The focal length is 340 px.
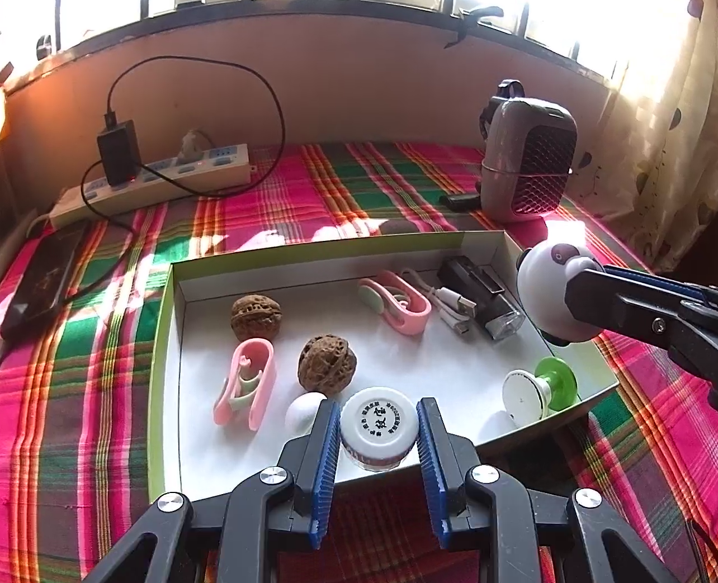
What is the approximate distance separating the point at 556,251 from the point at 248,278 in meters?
0.18

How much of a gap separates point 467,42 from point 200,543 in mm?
583

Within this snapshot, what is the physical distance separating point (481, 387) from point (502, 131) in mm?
228

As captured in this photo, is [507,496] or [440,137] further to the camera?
[440,137]

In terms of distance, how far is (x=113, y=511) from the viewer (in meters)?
0.11

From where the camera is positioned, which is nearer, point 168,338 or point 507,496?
point 507,496

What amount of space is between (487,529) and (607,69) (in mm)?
812

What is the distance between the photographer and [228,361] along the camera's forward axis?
18.5cm

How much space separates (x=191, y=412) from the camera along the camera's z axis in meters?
0.16

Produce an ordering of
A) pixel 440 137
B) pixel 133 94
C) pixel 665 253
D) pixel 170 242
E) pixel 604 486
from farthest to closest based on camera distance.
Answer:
1. pixel 665 253
2. pixel 440 137
3. pixel 133 94
4. pixel 170 242
5. pixel 604 486

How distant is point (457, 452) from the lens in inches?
3.33

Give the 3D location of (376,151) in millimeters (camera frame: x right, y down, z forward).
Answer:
(23, -196, 455)

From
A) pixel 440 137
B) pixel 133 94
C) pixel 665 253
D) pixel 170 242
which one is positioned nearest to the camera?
pixel 170 242

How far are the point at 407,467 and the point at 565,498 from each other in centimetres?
6.6

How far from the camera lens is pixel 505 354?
20.4 centimetres

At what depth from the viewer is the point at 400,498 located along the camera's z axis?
138 millimetres

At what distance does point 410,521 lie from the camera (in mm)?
130

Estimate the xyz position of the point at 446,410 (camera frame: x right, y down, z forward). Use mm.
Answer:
(47, 64, 174)

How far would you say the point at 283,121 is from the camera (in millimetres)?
427

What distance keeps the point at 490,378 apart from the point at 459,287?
0.07 meters

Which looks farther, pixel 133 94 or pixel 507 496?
pixel 133 94

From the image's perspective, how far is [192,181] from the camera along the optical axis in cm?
32.5

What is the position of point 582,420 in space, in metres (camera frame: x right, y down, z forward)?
(0.138, 0.077, 0.169)
